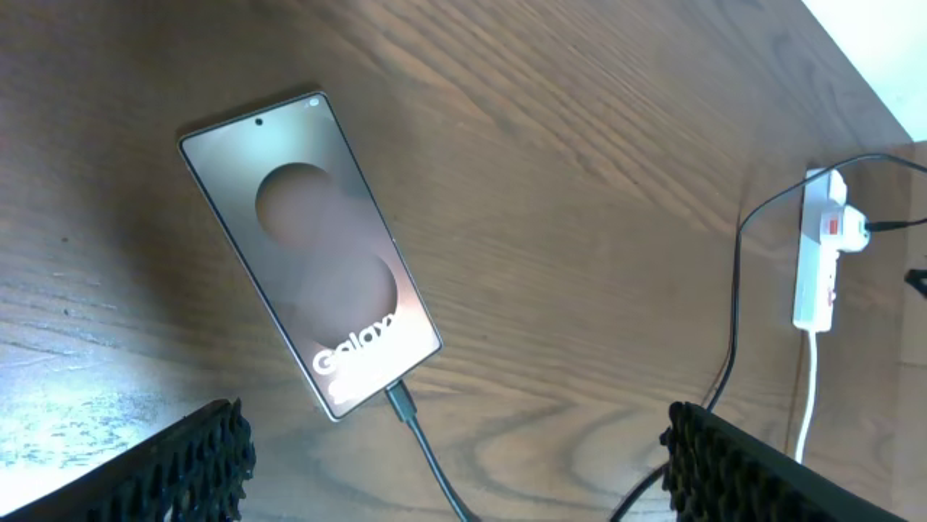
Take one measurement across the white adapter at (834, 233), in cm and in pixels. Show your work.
Physical size: about 20.0 cm
Endpoints: (826, 329), (839, 175)
Size in the image = sqrt((839 - 826)^2 + (329 - 175)^2) = 155 px
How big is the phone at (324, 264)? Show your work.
Physical size: about 16.2 cm
Endpoints: (248, 113), (385, 386)
Size in the image = sqrt((385 - 248)^2 + (386 - 113)^2) = 305 px
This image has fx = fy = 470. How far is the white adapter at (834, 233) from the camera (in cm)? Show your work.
Distance from the camera = focal length * physical size / size in the image = 470 * 20.0 / 155 = 60.6 cm
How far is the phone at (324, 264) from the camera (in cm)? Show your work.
Distance from the camera = focal length * physical size / size in the image = 470 * 16.2 / 305 = 25.0 cm
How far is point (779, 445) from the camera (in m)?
0.570
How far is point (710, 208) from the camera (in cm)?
48.2
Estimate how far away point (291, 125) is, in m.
0.242
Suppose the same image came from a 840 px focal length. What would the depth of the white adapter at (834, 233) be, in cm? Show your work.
Distance from the camera = focal length * physical size / size in the image = 840 * 20.0 / 155 = 108.4 cm
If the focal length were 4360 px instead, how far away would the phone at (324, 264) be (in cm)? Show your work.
Distance from the camera = focal length * physical size / size in the image = 4360 * 16.2 / 305 = 231.6 cm
